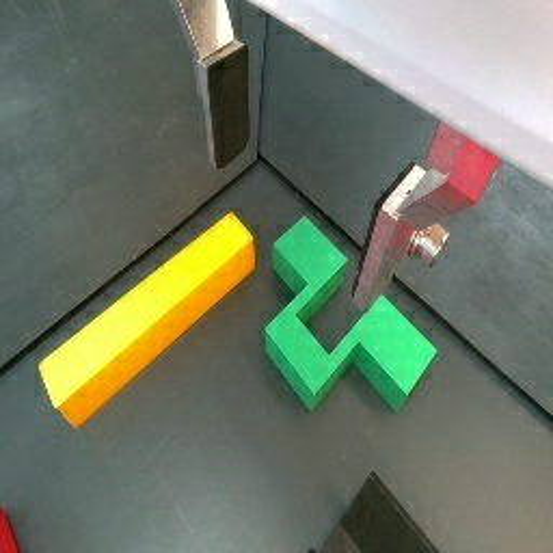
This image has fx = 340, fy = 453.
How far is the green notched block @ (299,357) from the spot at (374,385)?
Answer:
7.4 cm.
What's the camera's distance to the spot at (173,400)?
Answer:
29.6 cm.
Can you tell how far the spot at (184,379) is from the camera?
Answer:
30.5 cm.
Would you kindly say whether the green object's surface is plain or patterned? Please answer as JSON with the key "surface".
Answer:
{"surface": "plain"}
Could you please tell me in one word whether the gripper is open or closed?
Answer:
Open
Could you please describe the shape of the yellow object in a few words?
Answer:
Long, straight rectangular block
